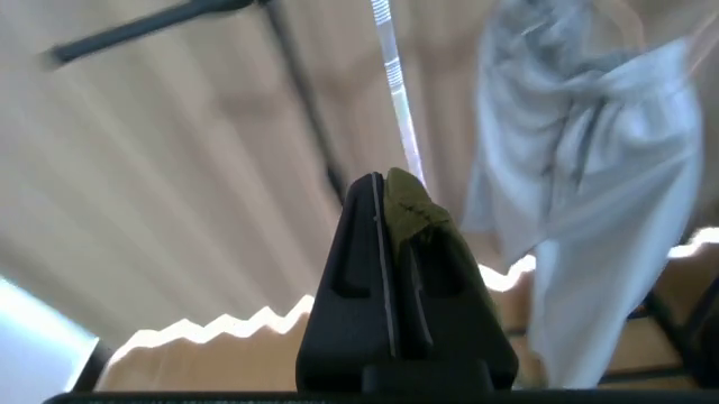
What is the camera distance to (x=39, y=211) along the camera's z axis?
885mm

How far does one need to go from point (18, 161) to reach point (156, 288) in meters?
0.51

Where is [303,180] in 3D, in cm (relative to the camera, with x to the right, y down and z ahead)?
(-11.9, -4.5, 82.9)

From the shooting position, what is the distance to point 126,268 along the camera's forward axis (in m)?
1.05

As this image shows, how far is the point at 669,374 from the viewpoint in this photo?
0.88 metres

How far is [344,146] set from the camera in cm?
77.8

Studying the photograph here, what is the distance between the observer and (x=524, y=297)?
1.11 metres

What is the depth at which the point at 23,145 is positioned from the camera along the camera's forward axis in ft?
2.46

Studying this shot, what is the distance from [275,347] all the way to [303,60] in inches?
37.42

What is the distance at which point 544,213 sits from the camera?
56.3 cm

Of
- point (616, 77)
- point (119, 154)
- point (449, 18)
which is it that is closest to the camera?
point (616, 77)

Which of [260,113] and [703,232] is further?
[703,232]

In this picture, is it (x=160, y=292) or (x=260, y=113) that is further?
(x=160, y=292)

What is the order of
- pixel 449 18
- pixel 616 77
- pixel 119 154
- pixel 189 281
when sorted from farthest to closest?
1. pixel 189 281
2. pixel 119 154
3. pixel 449 18
4. pixel 616 77

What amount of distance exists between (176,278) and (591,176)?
108.4cm

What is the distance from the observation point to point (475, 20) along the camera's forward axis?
60.1 centimetres

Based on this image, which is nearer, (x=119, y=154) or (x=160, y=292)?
(x=119, y=154)

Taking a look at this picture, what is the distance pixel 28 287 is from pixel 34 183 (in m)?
0.53

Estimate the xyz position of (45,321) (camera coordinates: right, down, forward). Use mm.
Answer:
(-1060, 417, 1226)

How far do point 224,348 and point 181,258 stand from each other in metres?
0.43

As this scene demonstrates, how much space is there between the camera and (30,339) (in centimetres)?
116.7

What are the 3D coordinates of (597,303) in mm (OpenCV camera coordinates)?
(333, 144, 500)

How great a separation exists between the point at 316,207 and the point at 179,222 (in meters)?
0.35
